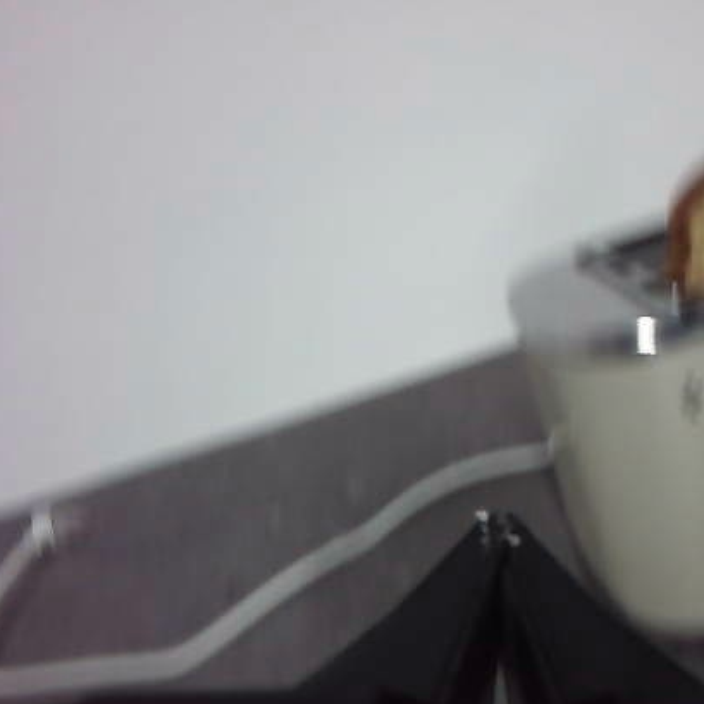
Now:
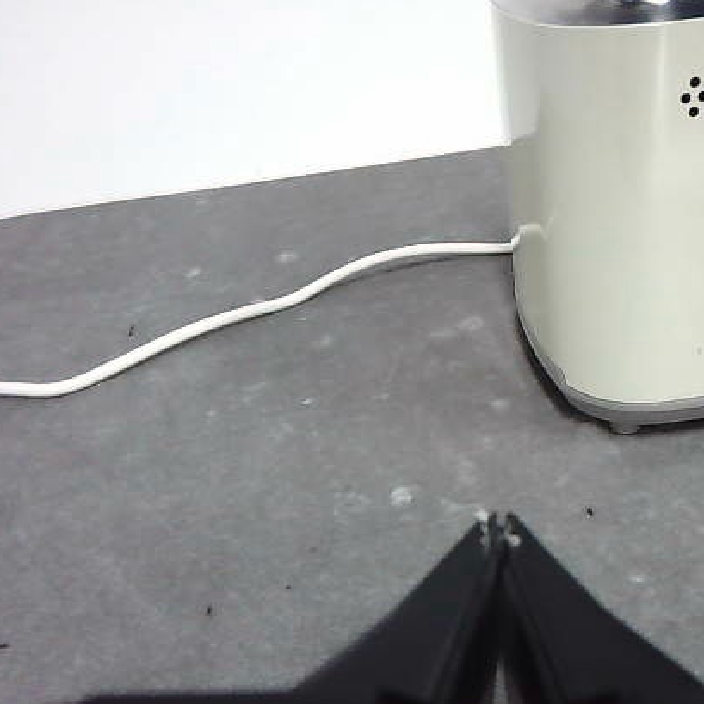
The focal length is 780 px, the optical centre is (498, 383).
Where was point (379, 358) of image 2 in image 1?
hidden
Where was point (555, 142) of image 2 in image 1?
[584, 433]
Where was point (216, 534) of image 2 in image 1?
out of view
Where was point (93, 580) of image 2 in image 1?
out of view
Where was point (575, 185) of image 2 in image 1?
[607, 466]
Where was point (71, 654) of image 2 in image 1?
out of view
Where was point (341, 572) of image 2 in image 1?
out of view
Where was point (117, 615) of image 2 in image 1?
out of view
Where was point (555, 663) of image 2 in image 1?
on the gripper
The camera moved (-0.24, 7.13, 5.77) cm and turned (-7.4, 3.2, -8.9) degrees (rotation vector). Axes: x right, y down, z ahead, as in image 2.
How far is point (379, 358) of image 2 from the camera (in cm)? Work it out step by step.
Same point in image 1: hidden, so can't triangulate
Depth by eye ≈ 42.4 cm
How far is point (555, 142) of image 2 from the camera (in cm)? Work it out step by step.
Same point in image 1: (584, 433)
Lens distortion: small
With the camera's turn undone = (584, 433) rotated by (7.4, -3.2, 8.9) degrees = (539, 342)
Parallax in y = 342 − 142 = 200 px
Pixels from centre = 342 − 383 = -41 px
Depth = (focal length × move down − pixels from centre × move ahead) / parallax = (780 × 7.13 − (-41) × 5.77) / 200 = (5561.4 − (-236.57)) / 200 = 5797.97 / 200 = 29.0 cm
